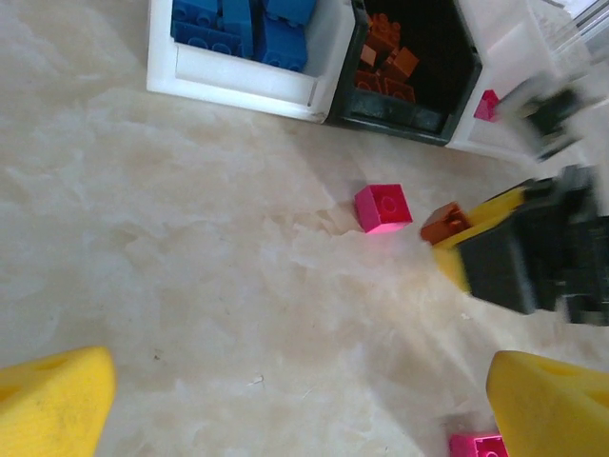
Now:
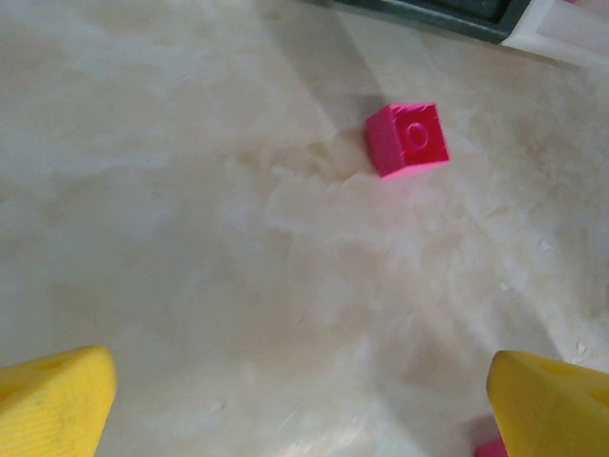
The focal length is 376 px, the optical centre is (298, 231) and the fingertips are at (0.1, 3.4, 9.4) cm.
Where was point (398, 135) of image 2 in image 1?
[375, 204]
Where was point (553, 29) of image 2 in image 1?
[480, 137]
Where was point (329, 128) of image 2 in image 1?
[330, 200]
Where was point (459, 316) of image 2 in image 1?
[429, 335]
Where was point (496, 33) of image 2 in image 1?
[439, 140]
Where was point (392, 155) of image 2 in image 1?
[372, 217]
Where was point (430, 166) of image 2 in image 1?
[399, 224]
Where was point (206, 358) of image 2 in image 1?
[251, 345]
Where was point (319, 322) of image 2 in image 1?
[326, 329]
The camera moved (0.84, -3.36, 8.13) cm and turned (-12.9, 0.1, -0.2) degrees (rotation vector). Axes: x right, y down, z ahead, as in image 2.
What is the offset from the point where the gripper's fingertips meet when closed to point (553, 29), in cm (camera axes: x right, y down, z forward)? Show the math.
In image 1: (480, 137)
Lens distortion: small
Without the rotation = (480, 137) rotated by (12.9, -0.1, 0.2) degrees = (496, 41)
Shift in x = 496 − 553 = -57 px
Pixels from centre = 496 − 298 = 198 px
Depth = (focal length × move right − pixels from centre × move ahead) ÷ shift = (376 × 0.84 − 198 × 8.13) ÷ (-57) = (315.84 − 1609.74) ÷ (-57) = -1293.9 ÷ (-57) = 22.7 cm
Right of the camera ≈ 15.7 cm
Down from the camera ≈ -12.4 cm
Offset = (right, down, depth) − fingertips = (15.7, -12.4, 22.7) − (0.1, 3.4, 9.4) = (15.6, -15.8, 13.3) cm
Between the fingers? no
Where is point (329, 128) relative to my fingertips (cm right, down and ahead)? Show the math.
In image 1: (330, 200)
Lens distortion: small
Without the rotation = (330, 200) rotated by (12.9, -0.1, 0.2) degrees = (331, 112)
Shift in y = 112 − 128 = -16 px
Pixels from centre = 112 − 231 = -119 px
Depth = (focal length × move down − pixels from centre × move ahead) ÷ shift = (376 × (-3.36) − (-119) × 8.13) ÷ (-16) = (-1263.36 − (-967.47)) ÷ (-16) = -295.89 ÷ (-16) = 18.5 cm
Right of the camera = (x − centre x) × depth ÷ focal length = (329 − 298) × 18.5 ÷ 376 = 1.5 cm
Down from the camera = (y − centre y) × depth ÷ focal length = (128 − 231) × 18.5 ÷ 376 = -5.1 cm
Offset = (right, down, depth) − fingertips = (1.5, -5.1, 18.5) − (0.1, 3.4, 9.4) = (1.4, -8.5, 9.1) cm
Between the fingers? no
